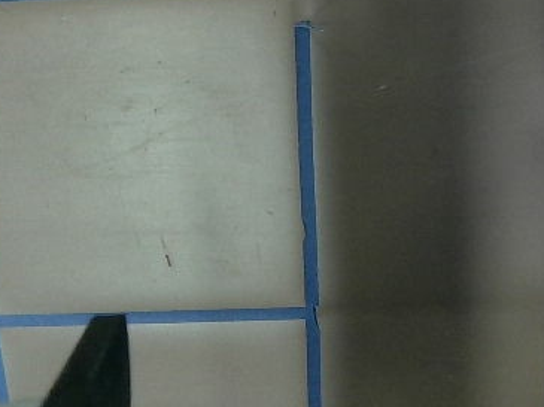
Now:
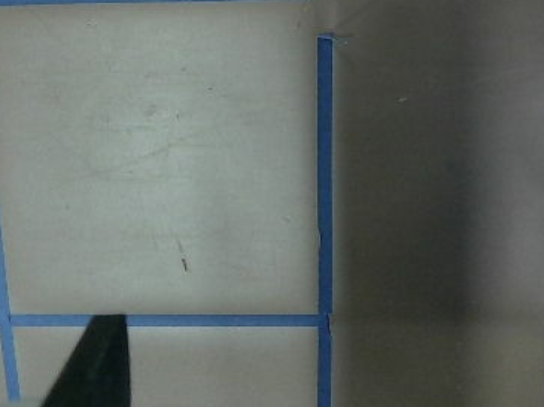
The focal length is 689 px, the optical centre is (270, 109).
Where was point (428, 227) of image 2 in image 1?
[413, 216]
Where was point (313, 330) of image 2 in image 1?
[301, 323]
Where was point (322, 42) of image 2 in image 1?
[299, 31]
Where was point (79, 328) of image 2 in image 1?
[67, 328]
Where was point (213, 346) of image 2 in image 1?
[201, 342]
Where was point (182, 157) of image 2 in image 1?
[161, 152]
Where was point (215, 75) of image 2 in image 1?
[191, 67]
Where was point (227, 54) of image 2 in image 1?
[203, 46]
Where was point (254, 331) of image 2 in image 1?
[241, 326]
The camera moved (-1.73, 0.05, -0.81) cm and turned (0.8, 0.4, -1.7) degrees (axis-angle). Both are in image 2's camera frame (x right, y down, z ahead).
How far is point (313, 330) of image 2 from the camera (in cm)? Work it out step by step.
In image 1: (301, 323)
Lens distortion: small
With the camera's turn undone = (301, 323) rotated by (-0.8, -0.4, 1.7) degrees = (290, 334)
Disparity in x = 290 − 313 = -23 px
Pixels from centre = 290 − 270 = 20 px
Depth = (focal length × move right − pixels from centre × move ahead) ÷ disparity = (689 × (-1.73) − 20 × (-0.81)) ÷ (-23) = (-1191.97 − (-16.2)) ÷ (-23) = -1175.77 ÷ (-23) = 51.1 cm
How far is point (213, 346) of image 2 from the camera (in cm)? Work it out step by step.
In image 1: (201, 342)
Lens distortion: small
With the camera's turn undone = (201, 342) rotated by (-0.8, -0.4, 1.7) degrees = (189, 351)
Disparity in x = 189 − 213 = -24 px
Pixels from centre = 189 − 270 = -81 px
Depth = (focal length × move right − pixels from centre × move ahead) ÷ disparity = (689 × (-1.73) − (-81) × (-0.81)) ÷ (-24) = (-1191.97 − 65.61) ÷ (-24) = -1257.58 ÷ (-24) = 52.4 cm
